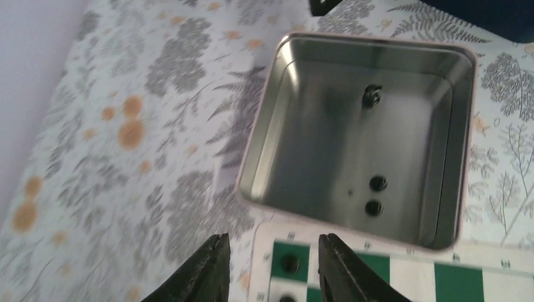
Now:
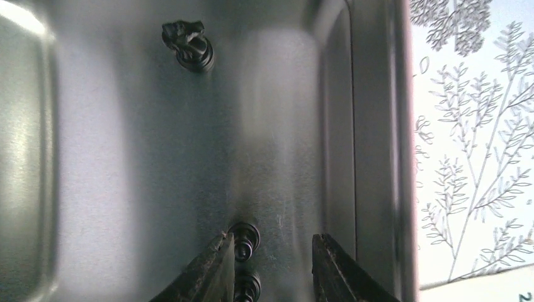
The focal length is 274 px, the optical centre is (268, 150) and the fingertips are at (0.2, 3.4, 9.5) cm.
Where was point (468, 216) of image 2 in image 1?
[519, 210]
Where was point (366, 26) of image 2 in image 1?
[459, 98]
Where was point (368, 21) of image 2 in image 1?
[460, 95]
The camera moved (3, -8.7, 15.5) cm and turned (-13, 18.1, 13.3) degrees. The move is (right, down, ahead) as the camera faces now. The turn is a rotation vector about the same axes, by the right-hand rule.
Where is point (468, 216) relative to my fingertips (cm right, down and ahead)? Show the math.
Match in image 1: (519, 210)
Lens distortion: small
Without the rotation = (519, 210) rotated by (13, -18.1, -13.3) degrees = (391, 103)
Parallax in y = 103 - 216 = -113 px
Pixels from centre = 103 - 150 = -47 px
Depth = (focal length · move down - pixels from centre · move ahead) / parallax = (274 · (-8.7) - (-47) · 15.5) / (-113) = (-2383.8 - (-728.5)) / (-113) = -1655.3 / (-113) = 14.6 cm
Right of the camera ≈ 10.8 cm
Down from the camera ≈ 3.6 cm
Offset = (right, down, depth) - fingertips = (10.8, 3.6, 14.6) - (0.2, 3.4, 9.5) = (10.6, 0.2, 5.1) cm
Between the fingers? no
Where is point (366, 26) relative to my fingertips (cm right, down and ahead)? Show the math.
Match in image 1: (459, 98)
Lens distortion: small, but there's too little parallax to triangulate reliably
Depth ≈ 11.7 cm
Right of the camera = (x - centre x) · depth / focal length = (366 - 268) · 11.7 / 274 = 4.2 cm
Down from the camera = (y - centre y) · depth / focal length = (26 - 150) · 11.7 / 274 = -5.3 cm
Offset = (right, down, depth) - fingertips = (4.2, -5.3, 11.7) - (0.2, 3.4, 9.5) = (4.0, -8.7, 2.2) cm
Between the fingers? no
